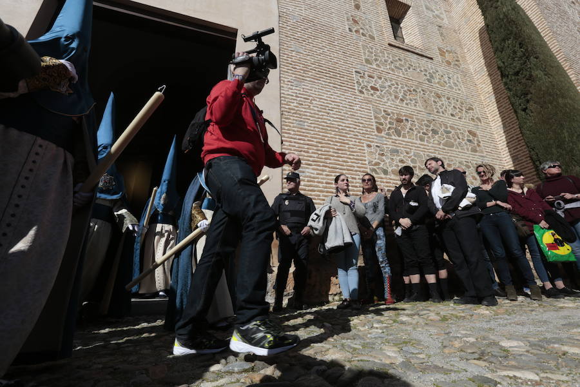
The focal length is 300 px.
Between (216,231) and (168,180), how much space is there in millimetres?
2481

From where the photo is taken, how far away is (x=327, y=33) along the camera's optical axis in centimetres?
724

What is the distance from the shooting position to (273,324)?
1602mm

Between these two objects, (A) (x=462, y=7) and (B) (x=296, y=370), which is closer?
(B) (x=296, y=370)

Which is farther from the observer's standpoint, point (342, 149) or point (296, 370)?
point (342, 149)

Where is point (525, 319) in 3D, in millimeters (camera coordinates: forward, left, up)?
(2605, -2030, -1086)

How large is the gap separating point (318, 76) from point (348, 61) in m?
1.11

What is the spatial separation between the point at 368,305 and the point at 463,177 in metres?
2.03

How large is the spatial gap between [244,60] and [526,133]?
842cm

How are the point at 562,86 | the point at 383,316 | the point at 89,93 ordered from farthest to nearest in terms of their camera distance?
the point at 562,86
the point at 383,316
the point at 89,93

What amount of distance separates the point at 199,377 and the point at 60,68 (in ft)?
5.74

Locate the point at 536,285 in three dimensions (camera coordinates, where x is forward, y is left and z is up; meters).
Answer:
(3.94, -3.21, -1.20)

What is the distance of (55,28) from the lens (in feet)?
6.14

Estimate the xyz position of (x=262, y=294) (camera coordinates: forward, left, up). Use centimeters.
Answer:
(163, 15, -54)

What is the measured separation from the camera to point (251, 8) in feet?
21.2

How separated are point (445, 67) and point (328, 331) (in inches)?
355

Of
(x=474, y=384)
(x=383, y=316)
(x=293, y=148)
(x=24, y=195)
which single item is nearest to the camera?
(x=474, y=384)

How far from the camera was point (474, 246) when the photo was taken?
3613 mm

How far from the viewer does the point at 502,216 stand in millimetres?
4188

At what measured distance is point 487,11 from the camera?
8.75 m

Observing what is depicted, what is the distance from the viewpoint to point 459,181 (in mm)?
3799

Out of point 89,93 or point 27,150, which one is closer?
point 27,150

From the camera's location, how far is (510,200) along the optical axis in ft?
14.9
